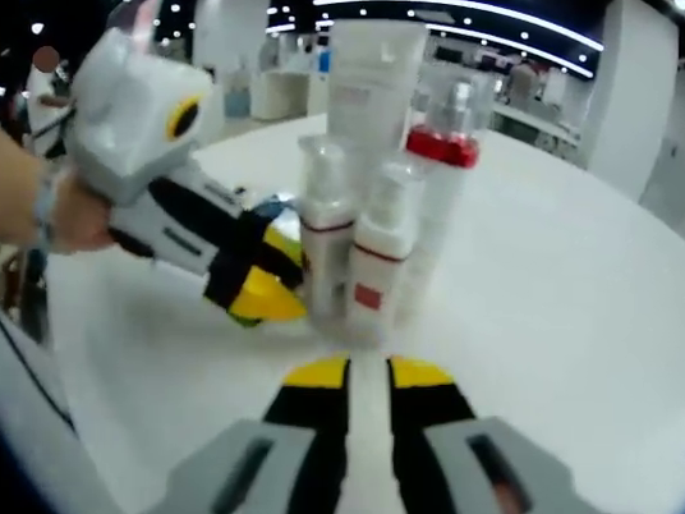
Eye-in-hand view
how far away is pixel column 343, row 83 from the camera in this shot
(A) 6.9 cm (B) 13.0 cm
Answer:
(B)
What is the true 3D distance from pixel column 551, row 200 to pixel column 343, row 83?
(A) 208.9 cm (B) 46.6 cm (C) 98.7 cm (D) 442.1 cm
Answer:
(B)
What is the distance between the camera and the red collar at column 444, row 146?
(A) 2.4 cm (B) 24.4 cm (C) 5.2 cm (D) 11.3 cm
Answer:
(D)
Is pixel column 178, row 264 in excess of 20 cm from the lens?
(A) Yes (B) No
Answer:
(B)
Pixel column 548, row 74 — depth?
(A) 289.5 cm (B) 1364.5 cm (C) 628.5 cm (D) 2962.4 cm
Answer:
(A)
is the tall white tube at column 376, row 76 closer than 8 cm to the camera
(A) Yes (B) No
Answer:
(B)
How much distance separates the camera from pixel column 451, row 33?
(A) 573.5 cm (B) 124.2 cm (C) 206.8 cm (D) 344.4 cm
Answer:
(D)
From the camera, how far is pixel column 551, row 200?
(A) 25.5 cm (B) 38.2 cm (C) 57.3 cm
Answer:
(B)
